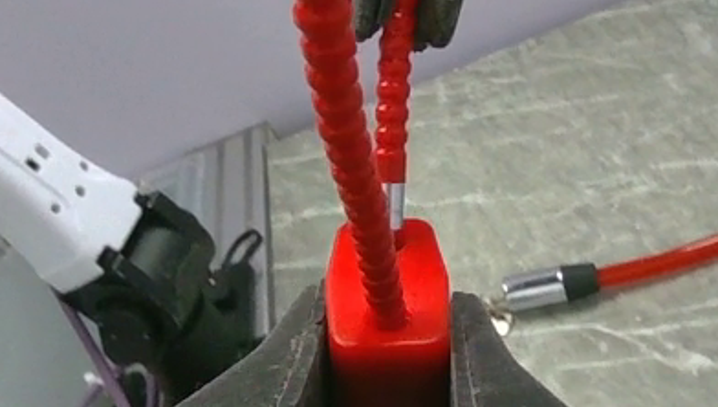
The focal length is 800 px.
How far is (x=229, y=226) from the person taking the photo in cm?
71.5

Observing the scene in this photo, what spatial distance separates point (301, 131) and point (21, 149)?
1.287 feet

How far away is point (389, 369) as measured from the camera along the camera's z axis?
0.114 meters

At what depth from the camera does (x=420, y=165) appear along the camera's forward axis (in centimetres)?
67.9

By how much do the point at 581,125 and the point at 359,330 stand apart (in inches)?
21.92

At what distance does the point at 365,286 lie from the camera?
0.112 m

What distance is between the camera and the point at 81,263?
18.53 inches

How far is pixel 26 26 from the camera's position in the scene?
2.370 ft

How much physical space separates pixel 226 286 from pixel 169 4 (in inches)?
10.55

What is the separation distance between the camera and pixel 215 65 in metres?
0.773

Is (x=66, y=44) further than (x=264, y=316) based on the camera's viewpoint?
Yes

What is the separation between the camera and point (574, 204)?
0.575 metres

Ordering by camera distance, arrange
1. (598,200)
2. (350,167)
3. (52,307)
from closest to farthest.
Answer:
(350,167) < (598,200) < (52,307)

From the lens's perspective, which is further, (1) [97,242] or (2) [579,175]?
(2) [579,175]

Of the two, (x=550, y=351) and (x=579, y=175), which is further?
(x=579, y=175)

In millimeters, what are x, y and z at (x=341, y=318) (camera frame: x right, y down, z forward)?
(-2, 17, 118)

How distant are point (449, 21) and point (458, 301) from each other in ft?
0.154

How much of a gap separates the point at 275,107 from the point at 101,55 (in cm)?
16.8

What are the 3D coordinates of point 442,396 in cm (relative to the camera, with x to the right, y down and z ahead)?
(1.2, 2.9, 11.7)

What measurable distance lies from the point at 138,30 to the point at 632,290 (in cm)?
49.3

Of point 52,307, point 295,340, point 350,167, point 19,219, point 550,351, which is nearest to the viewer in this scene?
point 350,167

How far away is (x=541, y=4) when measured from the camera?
752mm

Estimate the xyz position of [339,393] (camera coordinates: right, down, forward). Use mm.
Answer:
(-3, 28, 118)
